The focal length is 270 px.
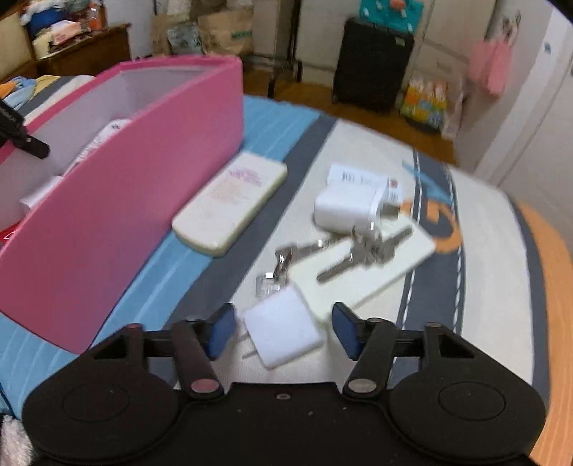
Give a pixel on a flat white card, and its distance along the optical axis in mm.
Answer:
(376, 269), 199 mm

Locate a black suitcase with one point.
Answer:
[372,64]

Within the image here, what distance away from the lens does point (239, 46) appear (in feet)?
3.812

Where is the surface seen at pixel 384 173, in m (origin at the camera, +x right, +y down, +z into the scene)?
(0.112, -0.086, 0.281)

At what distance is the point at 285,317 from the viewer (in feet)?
0.552

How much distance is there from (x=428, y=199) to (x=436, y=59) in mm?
1477

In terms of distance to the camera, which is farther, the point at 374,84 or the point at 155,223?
the point at 374,84

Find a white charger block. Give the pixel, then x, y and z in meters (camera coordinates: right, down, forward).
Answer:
[353,202], at (0.053, -0.037, 0.205)

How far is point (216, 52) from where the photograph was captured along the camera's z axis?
45.15 inches

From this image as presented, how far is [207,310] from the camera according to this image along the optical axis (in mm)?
182

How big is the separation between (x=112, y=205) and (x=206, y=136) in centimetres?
10.9

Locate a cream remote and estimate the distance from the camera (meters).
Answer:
(229, 204), 0.225 meters

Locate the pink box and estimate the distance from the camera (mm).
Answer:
[143, 172], 164 mm

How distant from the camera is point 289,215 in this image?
0.769 ft

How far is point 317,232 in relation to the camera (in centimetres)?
22.3

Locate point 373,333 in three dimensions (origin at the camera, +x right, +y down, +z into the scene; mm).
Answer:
(30, 28, 84)

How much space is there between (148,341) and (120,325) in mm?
124

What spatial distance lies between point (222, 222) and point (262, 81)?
1.534 meters

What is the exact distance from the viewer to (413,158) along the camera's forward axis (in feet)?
1.020

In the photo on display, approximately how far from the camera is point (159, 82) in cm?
26.0

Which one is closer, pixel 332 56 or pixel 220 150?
pixel 220 150

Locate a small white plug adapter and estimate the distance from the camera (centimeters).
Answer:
[281, 331], 16.3 centimeters

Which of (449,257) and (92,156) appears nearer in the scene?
(92,156)
